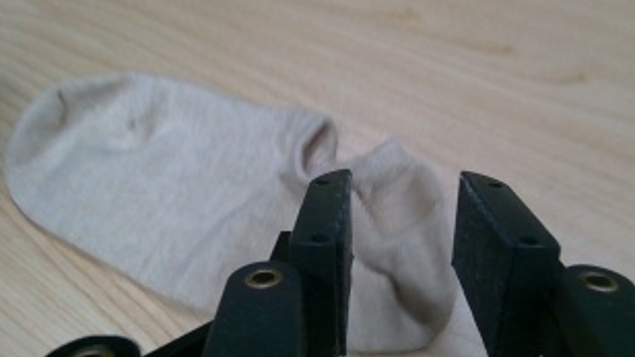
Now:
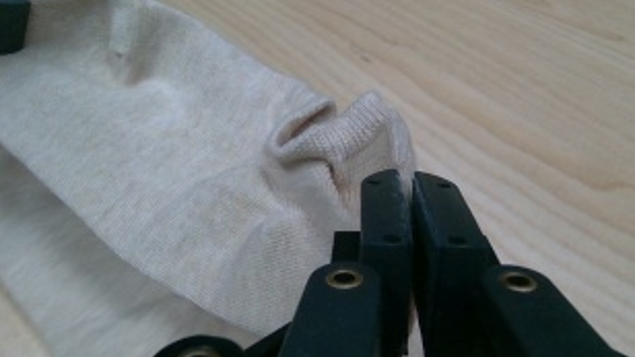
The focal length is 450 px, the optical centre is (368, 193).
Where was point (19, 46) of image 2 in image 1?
moved
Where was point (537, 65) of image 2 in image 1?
[401, 110]
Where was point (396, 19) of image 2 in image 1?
[222, 75]
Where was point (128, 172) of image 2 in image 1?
moved
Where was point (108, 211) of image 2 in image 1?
moved
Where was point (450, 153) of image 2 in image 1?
hidden
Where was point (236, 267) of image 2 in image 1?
out of view
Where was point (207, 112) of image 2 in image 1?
moved
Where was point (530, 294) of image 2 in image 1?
on the gripper
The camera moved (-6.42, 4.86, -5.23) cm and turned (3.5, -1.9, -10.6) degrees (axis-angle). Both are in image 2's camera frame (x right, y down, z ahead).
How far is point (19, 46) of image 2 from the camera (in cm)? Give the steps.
In image 1: it moved, so can't triangulate
Depth by eye ≈ 15.0 cm
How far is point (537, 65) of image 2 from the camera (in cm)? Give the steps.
In image 1: (401, 110)
Lens distortion: small
Corrected for the turn = (401, 110) rotated by (-3.5, 1.9, 10.6) degrees = (428, 147)
Parallax in x = 428 - 537 = -109 px
Pixels from centre = 428 - 368 = 60 px
Depth = (focal length · move right - pixels from centre · move ahead) / parallax = (450 · (-6.42) - 60 · (-5.23)) / (-109) = (-2889 - (-313.8)) / (-109) = -2575.2 / (-109) = 23.6 cm
